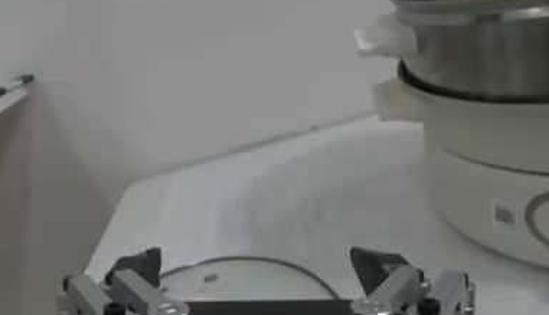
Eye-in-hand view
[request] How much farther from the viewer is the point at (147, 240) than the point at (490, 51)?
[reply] 263 mm.
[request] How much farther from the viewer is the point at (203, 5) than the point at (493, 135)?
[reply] 325 mm.
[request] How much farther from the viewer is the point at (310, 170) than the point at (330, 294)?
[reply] 224 mm.
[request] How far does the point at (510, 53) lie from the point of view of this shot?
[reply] 312 mm.
